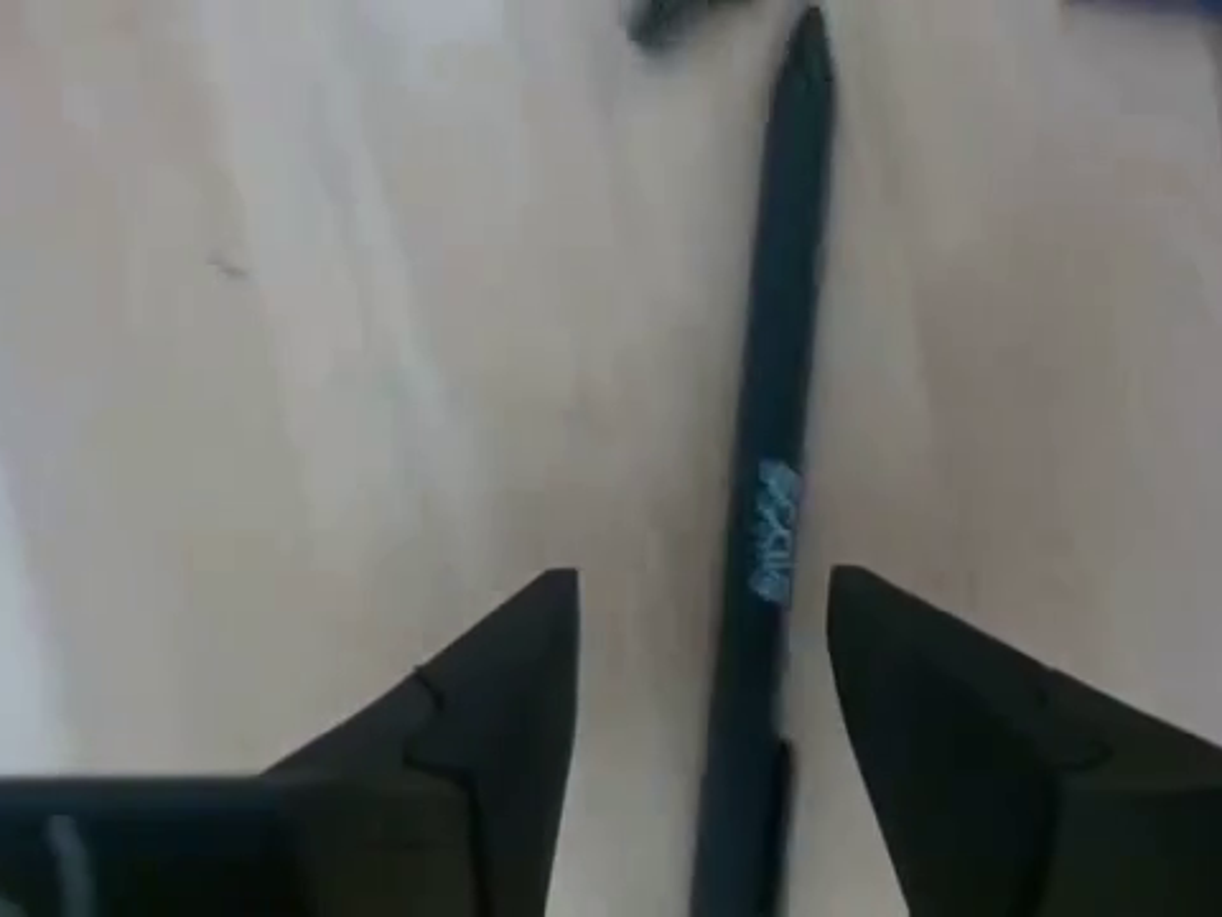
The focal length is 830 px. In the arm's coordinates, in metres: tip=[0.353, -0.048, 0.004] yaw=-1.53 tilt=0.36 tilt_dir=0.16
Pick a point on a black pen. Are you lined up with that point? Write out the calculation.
Black pen: at (762, 533)
Spot straight below the gripper: (706, 597)
Offset right in the image ≈ 0.007 m
Offset up in the image ≈ 0.009 m
Image right, in the arm's axes = (cos(yaw), sin(yaw)) = (cos(-1.53), sin(-1.53)) = (0.041, -0.999)
Image up, in the arm's axes = (-sin(yaw), cos(yaw)) = (0.999, 0.041)
Move = offset right * image right + offset up * image up = 0.007 * (0.041, -0.999) + 0.009 * (0.999, 0.041) = (0.009, -0.007) m
Goal = tip + move = (0.353, -0.048) + (0.009, -0.007) = (0.362, -0.055) m
Length of the move = sqrt(0.009^2 + (-0.007)^2) = 0.011 m
Lined up (within 0.02 m)? 0.011 < 0.02, so yes
